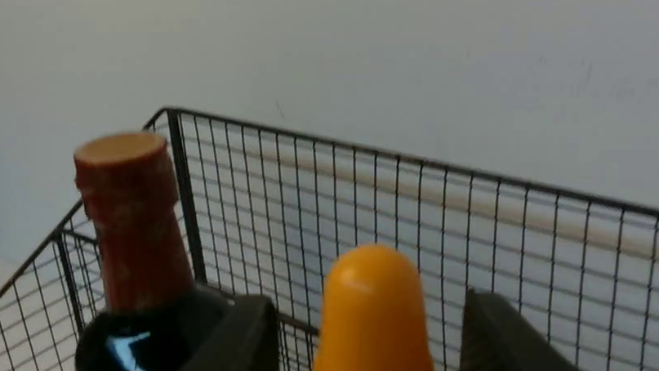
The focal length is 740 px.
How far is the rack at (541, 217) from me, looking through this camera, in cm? 37.6cm
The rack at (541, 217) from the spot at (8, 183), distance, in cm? 55.3cm
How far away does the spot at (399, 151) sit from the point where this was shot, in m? 0.419m
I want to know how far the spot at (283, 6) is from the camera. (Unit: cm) 43.0cm
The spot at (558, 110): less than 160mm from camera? No
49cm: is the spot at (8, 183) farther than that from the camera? Yes
